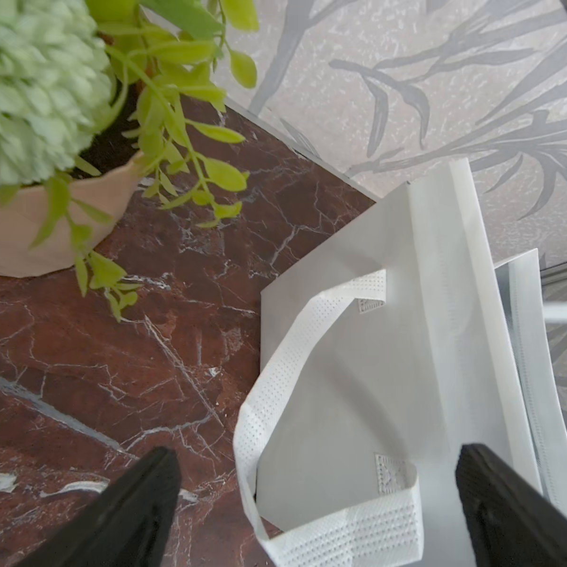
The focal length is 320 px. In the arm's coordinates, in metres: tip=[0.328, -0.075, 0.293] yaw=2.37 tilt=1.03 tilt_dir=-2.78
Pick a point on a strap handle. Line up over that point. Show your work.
Strap handle: pixel (371, 534)
Where the gripper would land: (148, 441)
Offset right in the image ≈ 0.067 m
Offset up in the image ≈ -0.036 m
Image right, in the arm's axes = (cos(yaw), sin(yaw)) = (cos(2.37), sin(2.37)) = (-0.717, 0.697)
Image up, in the arm's axes = (-sin(yaw), cos(yaw)) = (-0.697, -0.717)
Move = offset right × image right + offset up × image up = 0.067 × (-0.717, 0.697) + (-0.036) × (-0.697, -0.717) = (-0.023, 0.073) m
Target = tip + move = (0.328, -0.075) + (-0.023, 0.073) = (0.305, -0.002) m
Distance to move = √((-0.023)² + 0.073²) = 0.077 m
Already lined up (within 0.02 m)? 0.077 ≥ 0.02, so no
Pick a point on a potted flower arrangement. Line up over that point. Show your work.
Potted flower arrangement: pixel (24, 99)
Where the gripper would land: (148, 441)
Offset right in the image ≈ -0.091 m
Offset up in the image ≈ 0.079 m
Image right, in the arm's axes = (cos(yaw), sin(yaw)) = (cos(2.37), sin(2.37)) = (-0.717, 0.697)
Image up, in the arm's axes = (-sin(yaw), cos(yaw)) = (-0.697, -0.717)
Move = offset right × image right + offset up × image up = -0.091 × (-0.717, 0.697) + 0.079 × (-0.697, -0.717) = (0.010, -0.120) m
Target = tip + move = (0.328, -0.075) + (0.010, -0.120) = (0.338, -0.195) m
Distance to move = √(0.010² + (-0.120)²) = 0.120 m
Already lined up (within 0.02 m)? 0.120 ≥ 0.02, so no
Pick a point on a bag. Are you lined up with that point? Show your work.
Bag: pixel (390, 381)
Where the gripper would land: (148, 441)
Offset right in the image ≈ 0.102 m
Offset up in the image ≈ 0.036 m
Image right, in the arm's axes = (cos(yaw), sin(yaw)) = (cos(2.37), sin(2.37)) = (-0.717, 0.697)
Image up, in the arm's axes = (-sin(yaw), cos(yaw)) = (-0.697, -0.717)
Move = offset right × image right + offset up × image up = 0.102 × (-0.717, 0.697) + 0.036 × (-0.697, -0.717) = (-0.098, 0.045) m
Target = tip + move = (0.328, -0.075) + (-0.098, 0.045) = (0.230, -0.030) m
Distance to move = √((-0.098)² + 0.045²) = 0.108 m
Lined up (within 0.02 m)? 0.108 ≥ 0.02, so no
